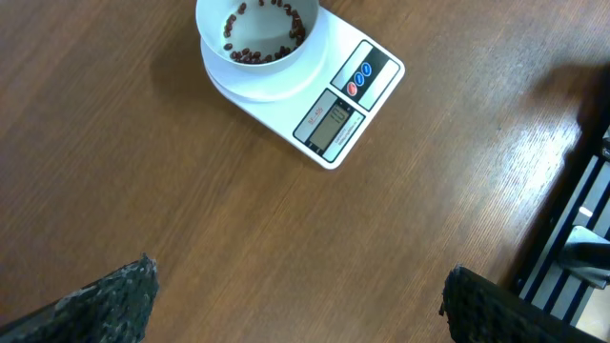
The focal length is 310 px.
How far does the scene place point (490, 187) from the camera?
35.0 cm

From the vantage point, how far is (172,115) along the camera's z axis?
14.73 inches

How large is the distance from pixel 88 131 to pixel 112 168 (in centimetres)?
5.9

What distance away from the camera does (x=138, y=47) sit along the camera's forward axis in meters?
0.390

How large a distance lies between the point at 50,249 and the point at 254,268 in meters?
0.240

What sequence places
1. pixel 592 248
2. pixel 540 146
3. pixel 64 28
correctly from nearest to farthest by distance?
pixel 592 248 < pixel 540 146 < pixel 64 28

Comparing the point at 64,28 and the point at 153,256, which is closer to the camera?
the point at 153,256

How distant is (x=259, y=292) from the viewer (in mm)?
339

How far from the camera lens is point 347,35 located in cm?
35.7

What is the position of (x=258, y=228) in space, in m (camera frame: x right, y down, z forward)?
(-0.053, 0.063, 0.350)

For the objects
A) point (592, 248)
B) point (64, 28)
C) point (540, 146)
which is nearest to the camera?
point (592, 248)

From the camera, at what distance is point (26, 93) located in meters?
0.385

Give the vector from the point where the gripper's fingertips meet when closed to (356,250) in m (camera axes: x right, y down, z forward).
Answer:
(0.058, 0.053, 0.248)

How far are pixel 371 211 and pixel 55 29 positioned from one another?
0.463 metres

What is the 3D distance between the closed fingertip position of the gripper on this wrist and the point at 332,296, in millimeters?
264

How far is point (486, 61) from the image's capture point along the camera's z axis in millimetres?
372

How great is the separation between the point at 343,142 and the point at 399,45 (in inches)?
5.77

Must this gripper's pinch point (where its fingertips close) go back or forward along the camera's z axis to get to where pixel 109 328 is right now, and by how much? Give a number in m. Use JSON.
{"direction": "back", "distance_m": 0.021}

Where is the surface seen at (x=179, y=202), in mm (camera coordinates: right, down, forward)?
(-146, 35, 357)

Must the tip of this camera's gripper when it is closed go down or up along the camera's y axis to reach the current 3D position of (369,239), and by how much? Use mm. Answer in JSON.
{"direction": "down", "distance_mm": 41}

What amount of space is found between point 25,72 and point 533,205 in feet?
2.088

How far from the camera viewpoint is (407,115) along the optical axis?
36.5 centimetres

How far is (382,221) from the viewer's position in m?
0.347

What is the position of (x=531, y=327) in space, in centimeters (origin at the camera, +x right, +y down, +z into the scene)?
(4.7, 3.2, 6.4)

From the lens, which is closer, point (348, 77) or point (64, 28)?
point (348, 77)

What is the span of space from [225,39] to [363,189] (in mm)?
226
